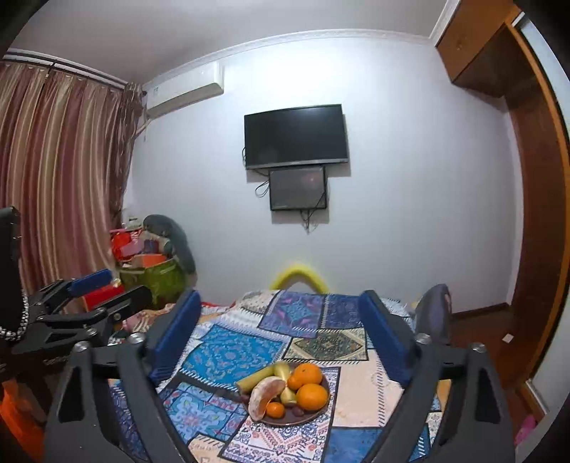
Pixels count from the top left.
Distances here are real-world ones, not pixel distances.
The spot at pixel x=234, y=313 and the spot at pixel x=225, y=302 sit about 3.7 feet from each other.
The spot at pixel x=256, y=73 and the spot at pixel x=117, y=142 sit about 4.9 feet from each other.
The spot at pixel x=447, y=333 and the spot at pixel x=366, y=118 sit about 5.5 feet from each other.
Between the spot at pixel x=366, y=118 and the spot at pixel x=234, y=313, the lens is nearest to the spot at pixel x=234, y=313.
The nearer to the camera, of the spot at pixel x=355, y=298 and the spot at pixel x=225, y=302, is the spot at pixel x=355, y=298.
The depth of the spot at pixel x=256, y=73 is 4.9 feet.
Seen from the camera, the spot at pixel x=447, y=333 lies at a depth of 3.7 feet.
The distance from the camera to the spot at pixel x=117, y=142 is 5.3 feet.
